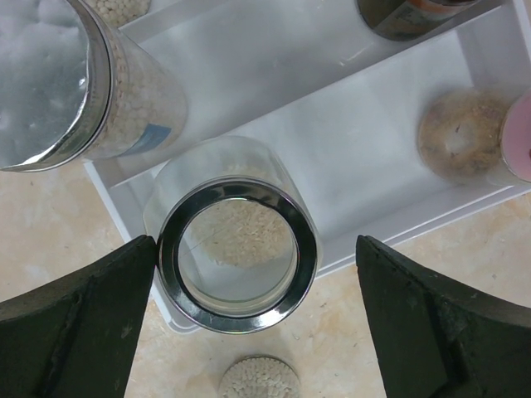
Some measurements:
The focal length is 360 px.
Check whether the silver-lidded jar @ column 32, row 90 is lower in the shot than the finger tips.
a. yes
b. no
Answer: b.
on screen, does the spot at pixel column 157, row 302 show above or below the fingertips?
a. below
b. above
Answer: a.
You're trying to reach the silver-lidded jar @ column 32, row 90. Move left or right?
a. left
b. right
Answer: a.
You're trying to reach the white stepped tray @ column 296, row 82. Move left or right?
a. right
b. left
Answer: a.
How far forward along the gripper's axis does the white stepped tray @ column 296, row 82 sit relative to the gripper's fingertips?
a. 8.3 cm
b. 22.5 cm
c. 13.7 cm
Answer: c.
